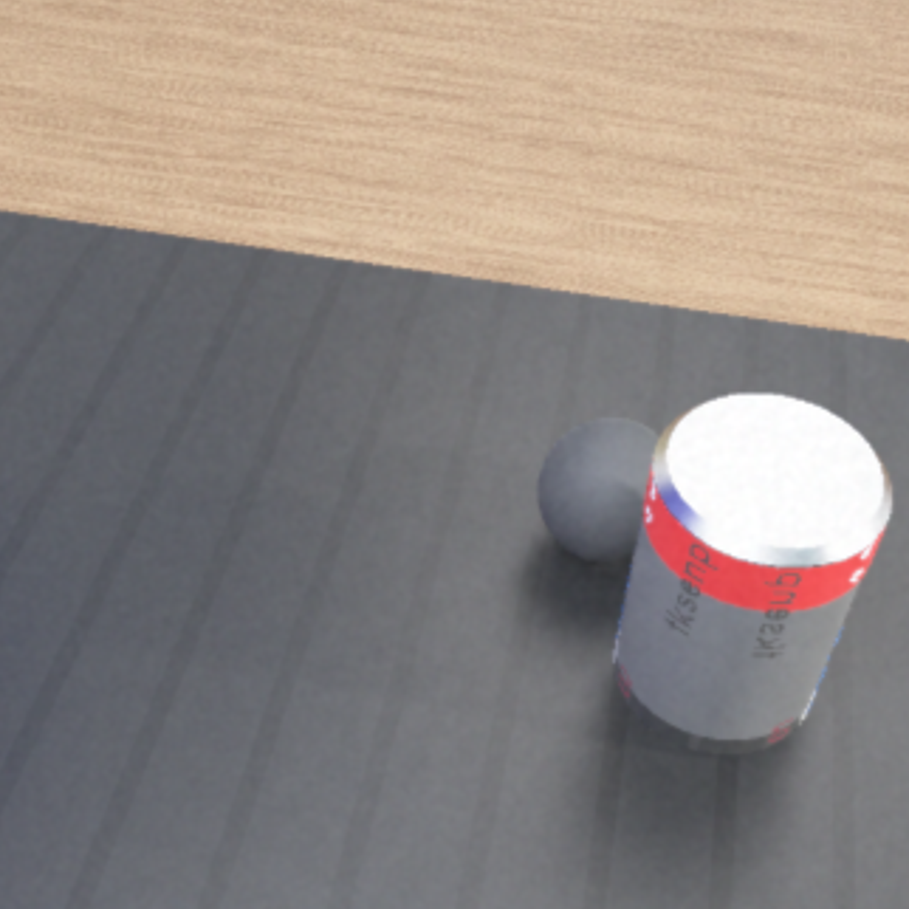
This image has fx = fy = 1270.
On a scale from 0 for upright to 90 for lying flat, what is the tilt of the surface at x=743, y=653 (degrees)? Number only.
0
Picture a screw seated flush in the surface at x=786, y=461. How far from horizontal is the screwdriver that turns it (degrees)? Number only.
90
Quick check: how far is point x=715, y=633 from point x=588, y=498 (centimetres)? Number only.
9.1
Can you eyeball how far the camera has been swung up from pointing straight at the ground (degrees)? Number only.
46
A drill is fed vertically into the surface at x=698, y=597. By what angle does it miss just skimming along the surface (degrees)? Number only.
0
